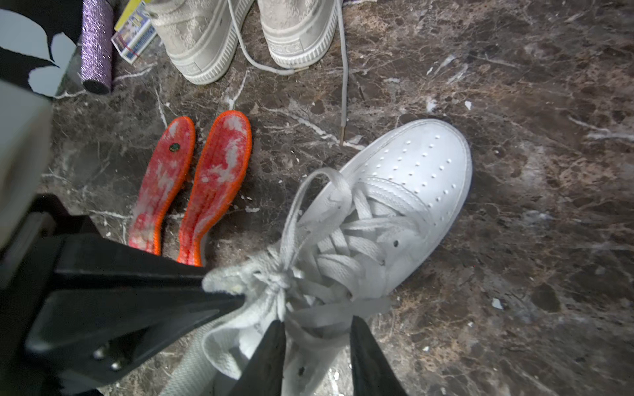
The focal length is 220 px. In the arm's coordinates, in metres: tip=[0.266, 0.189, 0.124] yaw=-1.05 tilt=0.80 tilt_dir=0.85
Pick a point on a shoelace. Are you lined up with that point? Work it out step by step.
Shoelace: pixel (298, 282)
Going straight down, the gripper lands at: (320, 326)
Offset right in the picture ≈ -0.012 m
Offset up in the picture ≈ 0.018 m
Picture right, in the arm's axes = (cos(yaw), sin(yaw)) = (cos(-1.05), sin(-1.05)) = (0.498, -0.867)
Picture up, in the arm's axes = (-sin(yaw), cos(yaw)) = (0.867, 0.498)
Move = offset right * picture right + offset up * picture up = -0.012 * (0.498, -0.867) + 0.018 * (0.867, 0.498) = (0.010, 0.019) m
Goal = tip + move = (0.266, 0.189) + (0.010, 0.019) = (0.276, 0.208) m
Length of the move = sqrt(0.010^2 + 0.019^2) = 0.021 m
Lined up (within 0.02 m)? 0.021 >= 0.02, so no
